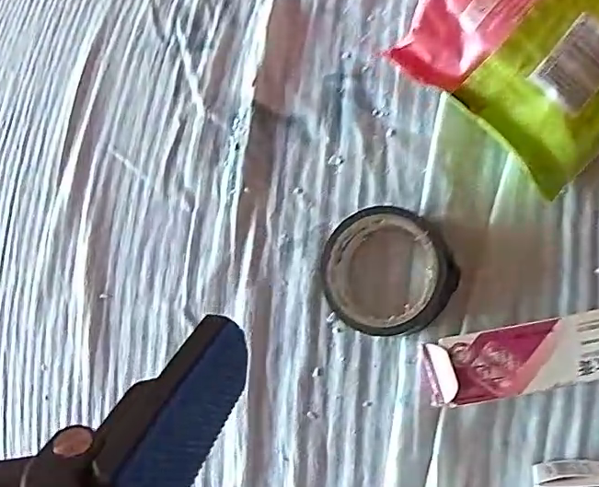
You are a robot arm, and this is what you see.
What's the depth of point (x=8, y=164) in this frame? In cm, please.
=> I'd estimate 35.2cm.
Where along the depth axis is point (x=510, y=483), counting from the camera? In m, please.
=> I'd estimate 0.219m.
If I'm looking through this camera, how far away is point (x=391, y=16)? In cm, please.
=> The depth is 27.4cm.
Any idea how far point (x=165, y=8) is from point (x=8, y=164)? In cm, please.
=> About 15.1cm.
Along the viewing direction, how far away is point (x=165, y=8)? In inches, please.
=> It's about 12.9in away.
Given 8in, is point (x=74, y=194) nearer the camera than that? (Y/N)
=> N
